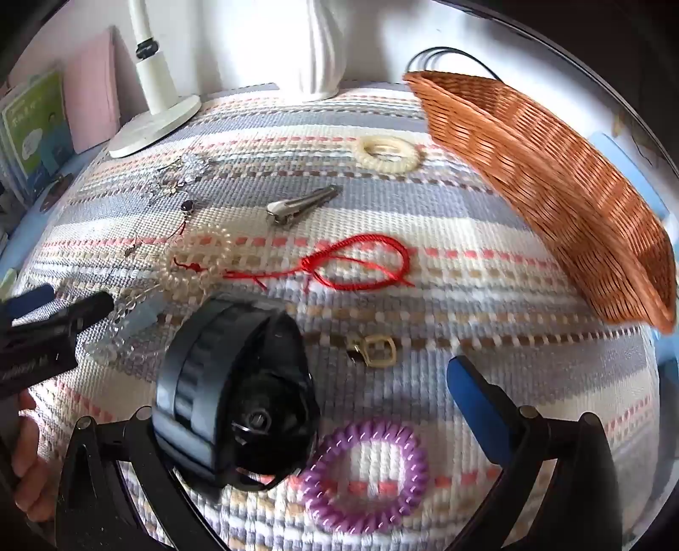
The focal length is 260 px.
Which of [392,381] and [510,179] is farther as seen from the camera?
[510,179]

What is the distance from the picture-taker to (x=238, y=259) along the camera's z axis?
14.6cm

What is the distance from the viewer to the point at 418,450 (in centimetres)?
9.2

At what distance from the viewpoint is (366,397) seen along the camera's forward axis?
0.107 metres

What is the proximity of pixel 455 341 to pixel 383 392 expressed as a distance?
0.044 m

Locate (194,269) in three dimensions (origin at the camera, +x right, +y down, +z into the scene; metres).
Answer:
(-0.086, -0.008, 0.139)

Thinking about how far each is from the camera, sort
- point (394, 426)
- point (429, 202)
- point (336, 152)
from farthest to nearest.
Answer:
point (336, 152) > point (429, 202) > point (394, 426)

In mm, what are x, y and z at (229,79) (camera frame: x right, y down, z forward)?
(-182, -338, 308)

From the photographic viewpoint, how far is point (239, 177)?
0.607 feet

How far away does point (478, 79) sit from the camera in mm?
198

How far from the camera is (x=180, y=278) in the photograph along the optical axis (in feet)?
0.451

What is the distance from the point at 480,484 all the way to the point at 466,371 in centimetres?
6.3

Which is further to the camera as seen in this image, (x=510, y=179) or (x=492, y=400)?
(x=510, y=179)

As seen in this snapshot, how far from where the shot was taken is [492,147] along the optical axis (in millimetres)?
143

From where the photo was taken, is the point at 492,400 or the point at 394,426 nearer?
the point at 492,400

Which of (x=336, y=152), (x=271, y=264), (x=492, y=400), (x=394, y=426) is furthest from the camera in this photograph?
(x=336, y=152)

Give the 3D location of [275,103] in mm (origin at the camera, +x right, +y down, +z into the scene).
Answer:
(-79, -225, 266)

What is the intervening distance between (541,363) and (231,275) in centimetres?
18.4

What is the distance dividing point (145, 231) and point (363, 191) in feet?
0.557

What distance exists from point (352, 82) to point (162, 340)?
0.393 m

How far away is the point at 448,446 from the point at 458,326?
2.39 inches

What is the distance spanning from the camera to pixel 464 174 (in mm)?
189

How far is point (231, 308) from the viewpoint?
0.256 ft
